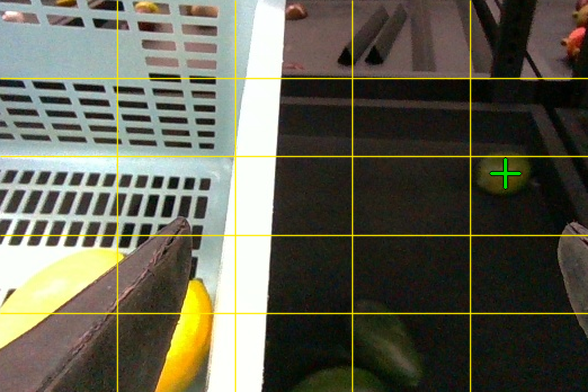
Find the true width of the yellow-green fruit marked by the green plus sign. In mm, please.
84
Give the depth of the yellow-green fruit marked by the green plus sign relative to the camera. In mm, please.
692
